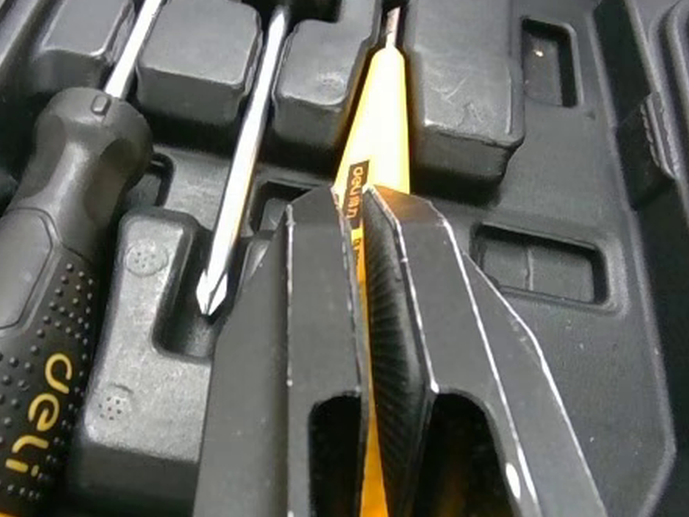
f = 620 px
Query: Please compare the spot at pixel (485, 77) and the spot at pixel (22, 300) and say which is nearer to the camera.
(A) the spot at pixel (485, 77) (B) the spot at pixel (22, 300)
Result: (B) the spot at pixel (22, 300)
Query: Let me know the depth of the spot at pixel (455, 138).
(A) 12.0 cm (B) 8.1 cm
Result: (A) 12.0 cm
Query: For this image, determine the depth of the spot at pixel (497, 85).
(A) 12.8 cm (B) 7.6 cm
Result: (A) 12.8 cm
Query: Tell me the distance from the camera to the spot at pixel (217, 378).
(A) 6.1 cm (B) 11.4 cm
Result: (A) 6.1 cm
